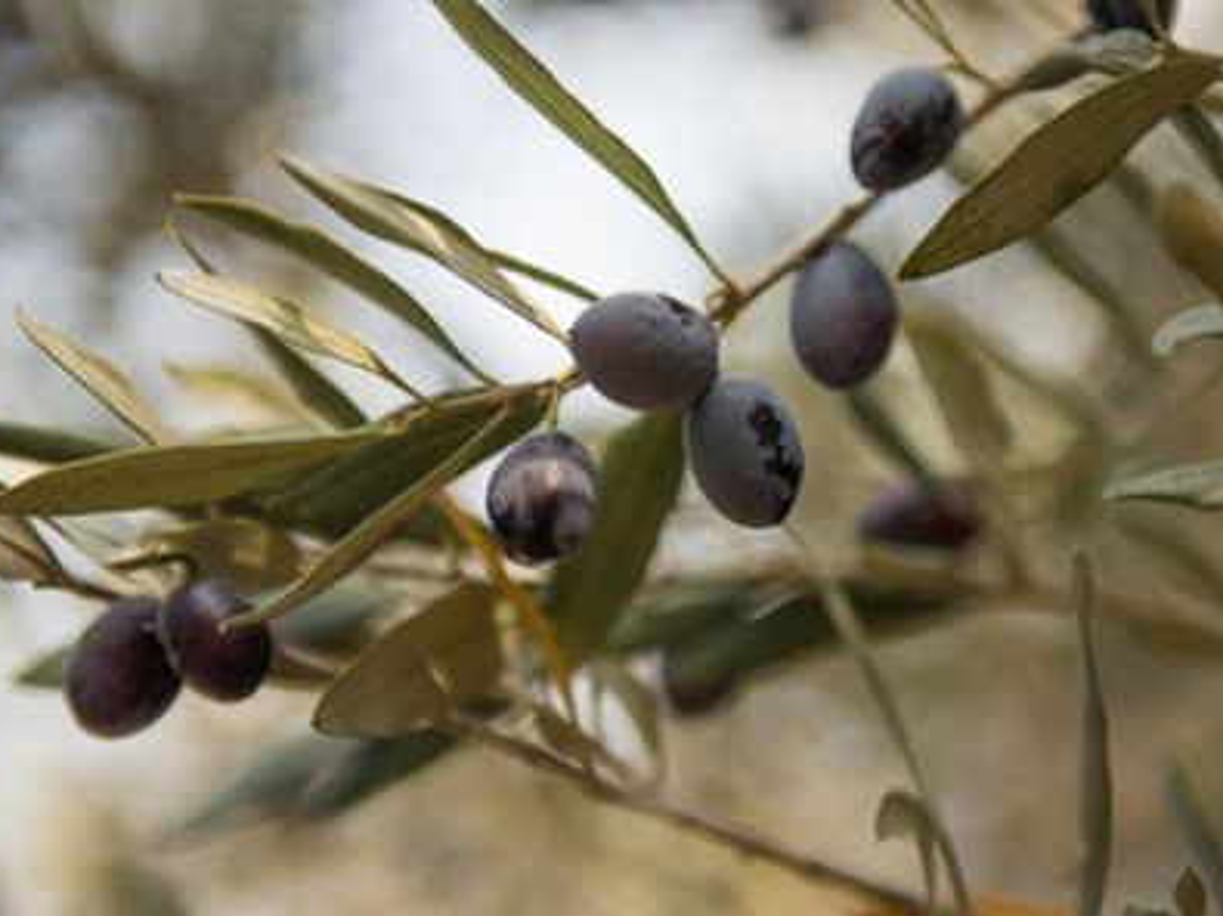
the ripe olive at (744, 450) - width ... 1.4 centimeters
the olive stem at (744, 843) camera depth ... 58.5 centimeters
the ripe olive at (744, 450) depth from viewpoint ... 46.6 centimeters
